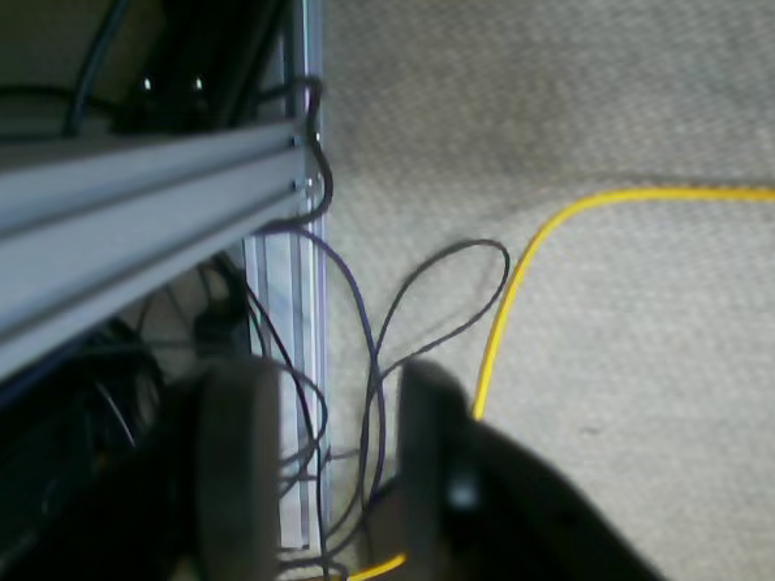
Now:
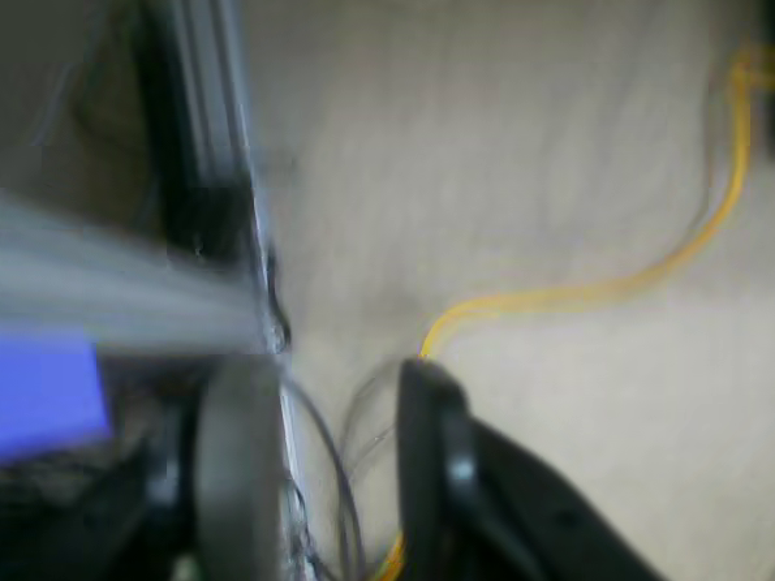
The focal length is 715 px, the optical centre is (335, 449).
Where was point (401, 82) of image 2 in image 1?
out of view
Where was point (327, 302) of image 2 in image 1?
[395, 145]
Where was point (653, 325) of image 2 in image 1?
out of view
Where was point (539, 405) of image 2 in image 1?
[650, 327]
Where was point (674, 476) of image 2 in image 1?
out of view
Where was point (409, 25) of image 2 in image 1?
out of view
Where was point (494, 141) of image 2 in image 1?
out of view
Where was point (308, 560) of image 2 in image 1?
[328, 460]
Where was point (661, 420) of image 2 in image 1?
out of view
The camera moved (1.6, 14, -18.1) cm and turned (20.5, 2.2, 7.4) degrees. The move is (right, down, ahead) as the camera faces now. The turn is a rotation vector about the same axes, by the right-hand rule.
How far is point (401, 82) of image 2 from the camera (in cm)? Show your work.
In image 1: out of view, so can't triangulate
Depth by eye ≈ 79.2 cm
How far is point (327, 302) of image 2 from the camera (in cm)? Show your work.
In image 1: (395, 145)
Lens distortion: small
With the camera's turn undone = (395, 145) rotated by (-20.5, -2.2, -7.4) degrees = (343, 414)
Shift in y = 414 − 302 = 112 px
Pixels from centre = 414 − 449 = -35 px
Depth = (focal length × move down − pixels from centre × move ahead) ÷ shift = (715 × 14 − (-35) × (-18.1)) ÷ 112 = (10010 − 633.5) ÷ 112 = 9376.5 ÷ 112 = 83.7 cm
